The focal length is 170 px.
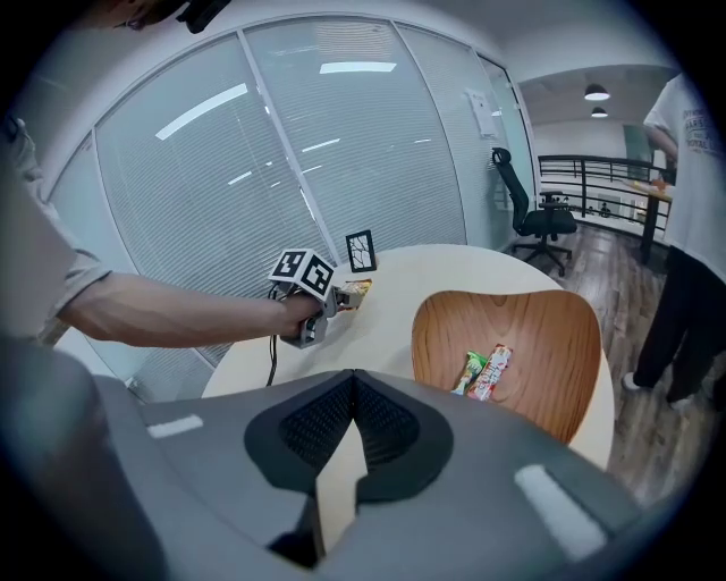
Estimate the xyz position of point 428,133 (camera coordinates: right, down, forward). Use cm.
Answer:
(44.4, -102.5, 86.6)

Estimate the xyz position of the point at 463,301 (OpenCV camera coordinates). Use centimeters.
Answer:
(16.3, 2.2, 25.1)

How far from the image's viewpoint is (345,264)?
2.673 feet

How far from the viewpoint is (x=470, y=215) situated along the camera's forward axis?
4.024ft

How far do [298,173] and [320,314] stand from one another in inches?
31.01

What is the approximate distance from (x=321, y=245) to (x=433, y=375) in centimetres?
83.9

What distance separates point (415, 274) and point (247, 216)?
2.688 ft

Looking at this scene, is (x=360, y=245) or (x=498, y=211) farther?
(x=498, y=211)

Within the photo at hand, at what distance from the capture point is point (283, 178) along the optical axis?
72.1cm

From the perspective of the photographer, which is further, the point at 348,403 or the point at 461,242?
the point at 461,242

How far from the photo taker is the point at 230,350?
1.724ft

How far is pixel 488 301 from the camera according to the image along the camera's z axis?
237 millimetres

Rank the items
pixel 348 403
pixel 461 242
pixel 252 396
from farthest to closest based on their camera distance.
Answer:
pixel 461 242 → pixel 348 403 → pixel 252 396

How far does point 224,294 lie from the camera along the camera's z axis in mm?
788

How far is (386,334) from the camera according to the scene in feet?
1.148

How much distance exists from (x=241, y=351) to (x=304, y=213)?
689 mm

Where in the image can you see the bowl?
(543, 339)

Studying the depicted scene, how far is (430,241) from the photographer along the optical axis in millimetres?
1155
